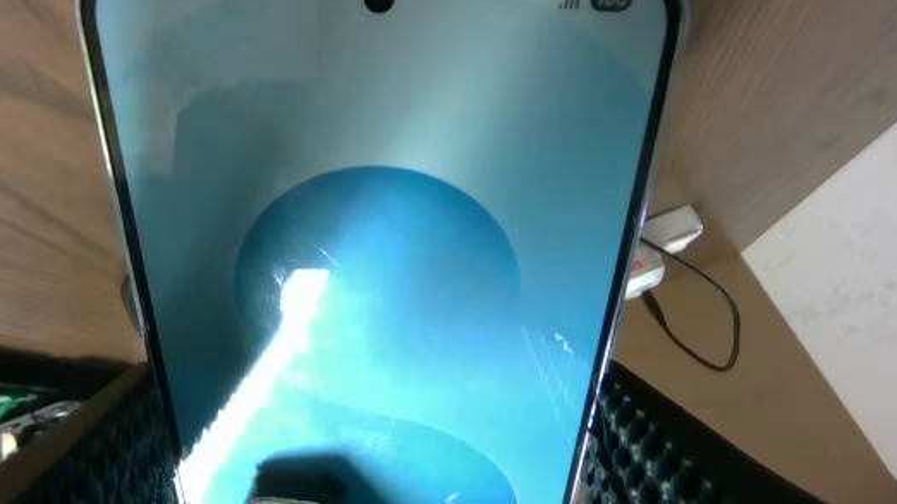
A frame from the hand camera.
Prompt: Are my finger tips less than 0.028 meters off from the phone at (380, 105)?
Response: no

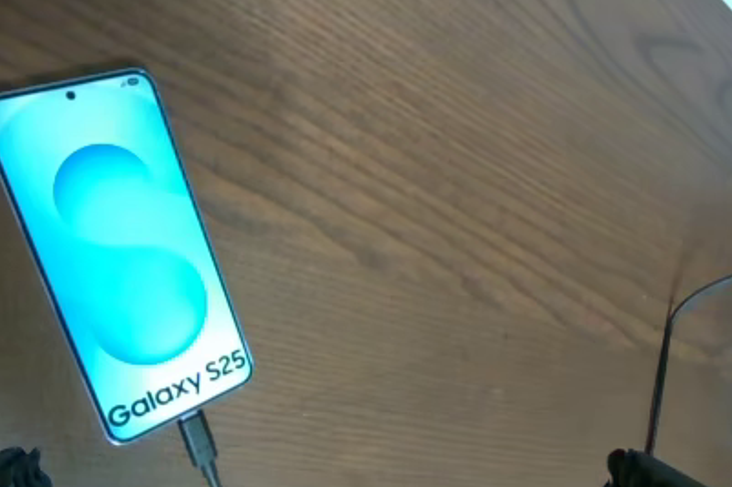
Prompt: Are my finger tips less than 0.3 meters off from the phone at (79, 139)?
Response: yes

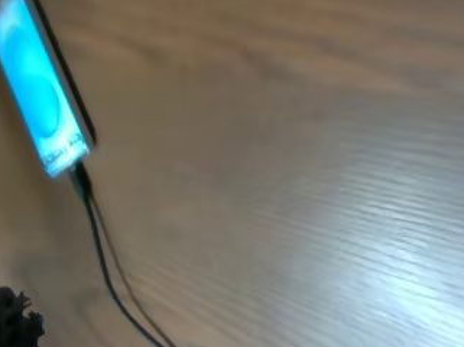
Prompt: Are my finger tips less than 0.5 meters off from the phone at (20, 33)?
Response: yes

